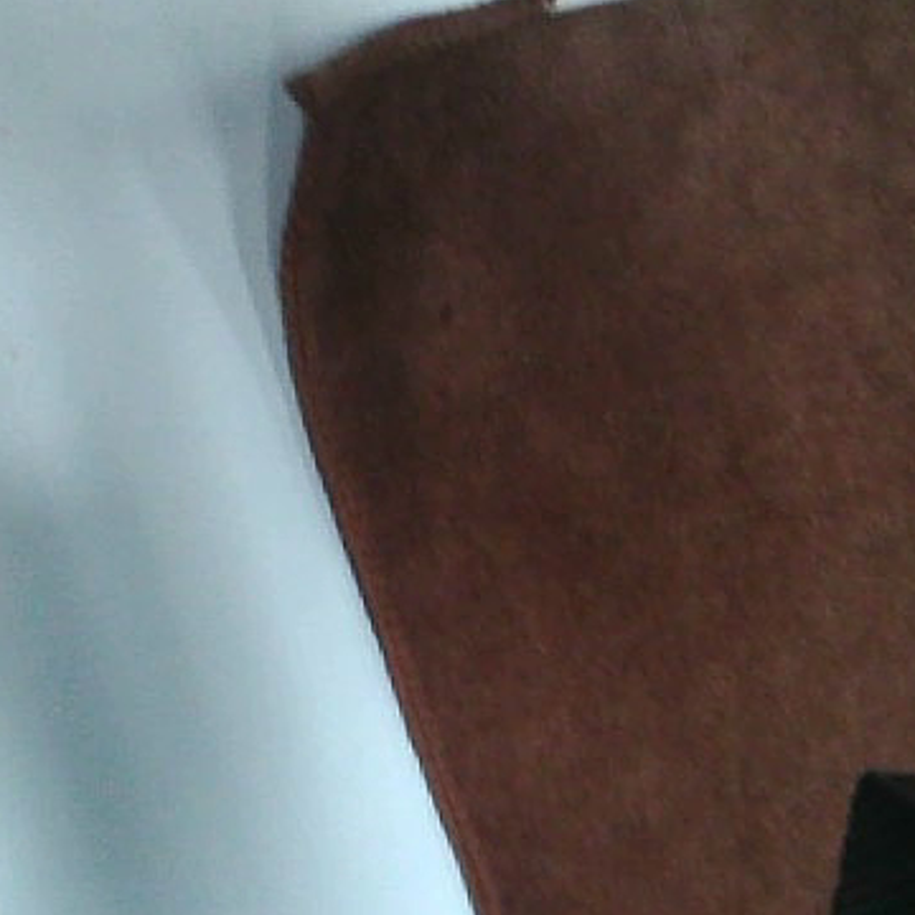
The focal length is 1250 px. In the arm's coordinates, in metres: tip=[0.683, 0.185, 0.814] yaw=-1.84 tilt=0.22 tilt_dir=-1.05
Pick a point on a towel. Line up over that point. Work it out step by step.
Towel: at (761, 570)
Going straight down, the gripper lands at: (282, 624)
Offset right in the picture ≈ 0.083 m
Offset up in the picture ≈ 0.008 m
Picture right, in the arm's axes = (cos(yaw), sin(yaw)) = (cos(-1.84), sin(-1.84)) = (-0.266, -0.964)
Picture up, in the arm's axes = (-sin(yaw), cos(yaw)) = (0.964, -0.266)
Move = offset right × picture right + offset up × picture up = 0.083 × (-0.266, -0.964) + 0.008 × (0.964, -0.266) = (-0.014, -0.082) m
Target = tip + move = (0.683, 0.185) + (-0.014, -0.082) = (0.669, 0.103) m
Length of the move = √((-0.014)² + (-0.082)²) = 0.083 m
Lined up before moving (within 0.02 m)? 0.083 ≥ 0.02, so no
